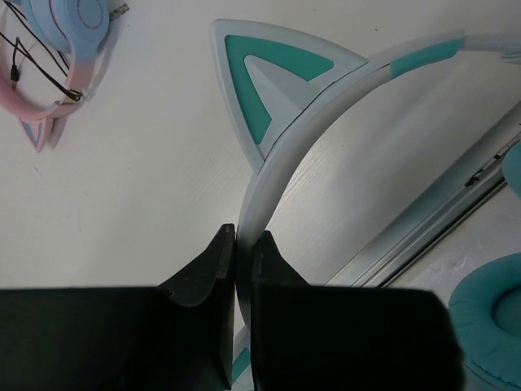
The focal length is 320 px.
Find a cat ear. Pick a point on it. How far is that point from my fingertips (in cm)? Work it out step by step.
Where the fingertips would meet: pixel (247, 234), depth ≈ 14.9 cm
Cat ear: pixel (273, 69), depth ≈ 11.0 cm
Forward = object depth - fingertip depth = 11.0 - 14.9 = -3.9 cm
Right of the fingertips ≈ 1.1 cm
Down from the fingertips ≈ -6.1 cm
Distance = √(forward² + right² + down²) = √((-3.9)² + 1.1² + (-6.1)²) = 7.3 cm
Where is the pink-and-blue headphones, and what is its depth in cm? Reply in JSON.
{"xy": [73, 26], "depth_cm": 32.3}
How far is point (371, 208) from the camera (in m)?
0.32
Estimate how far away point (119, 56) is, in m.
0.38
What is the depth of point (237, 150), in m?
0.35
